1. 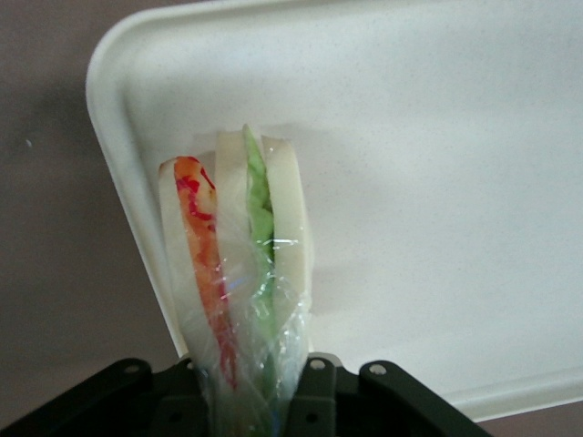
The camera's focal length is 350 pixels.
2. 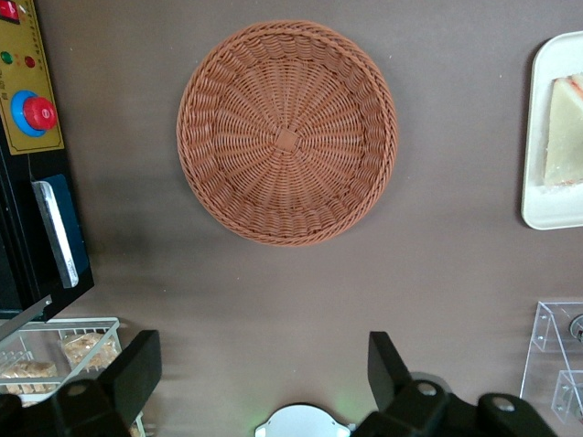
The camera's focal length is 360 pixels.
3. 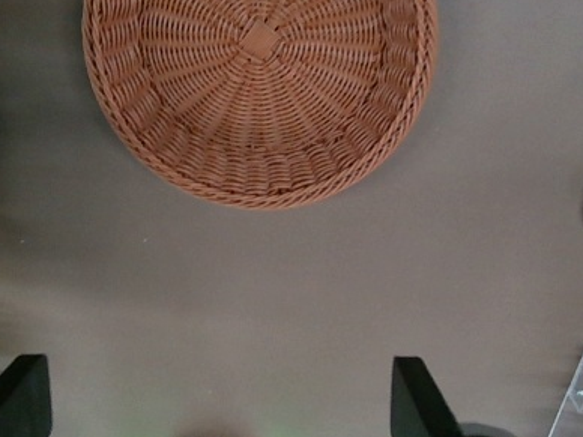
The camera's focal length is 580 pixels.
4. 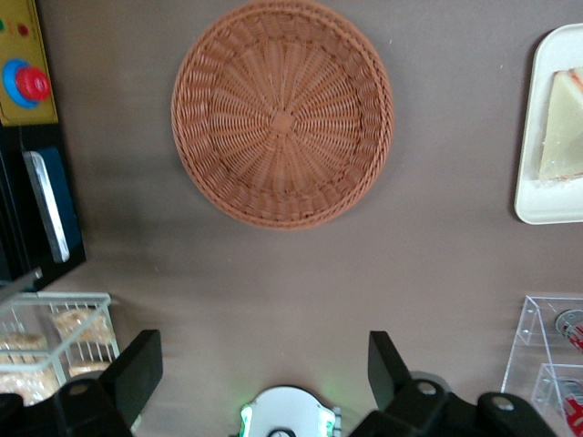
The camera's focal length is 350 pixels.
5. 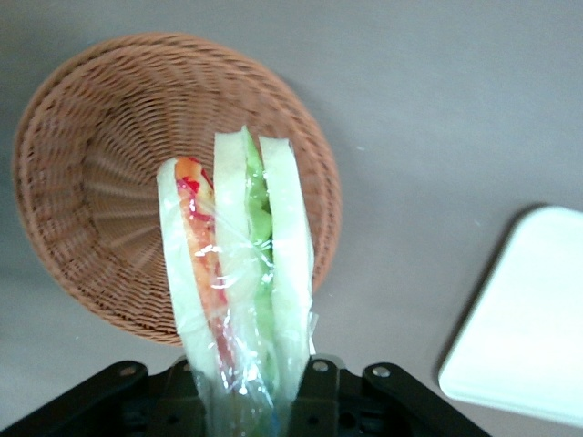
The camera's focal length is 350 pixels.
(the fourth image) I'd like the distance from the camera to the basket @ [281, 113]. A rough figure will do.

50 cm

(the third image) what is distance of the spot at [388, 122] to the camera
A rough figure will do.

51 cm

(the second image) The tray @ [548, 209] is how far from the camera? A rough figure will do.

52 cm

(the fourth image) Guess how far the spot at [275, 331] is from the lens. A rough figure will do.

65 cm

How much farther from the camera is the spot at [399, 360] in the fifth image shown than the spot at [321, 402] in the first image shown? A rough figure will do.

35 cm

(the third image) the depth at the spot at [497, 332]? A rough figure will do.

66 cm

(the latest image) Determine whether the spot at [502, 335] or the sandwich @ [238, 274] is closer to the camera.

the sandwich @ [238, 274]

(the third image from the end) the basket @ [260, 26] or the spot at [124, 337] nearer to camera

the basket @ [260, 26]

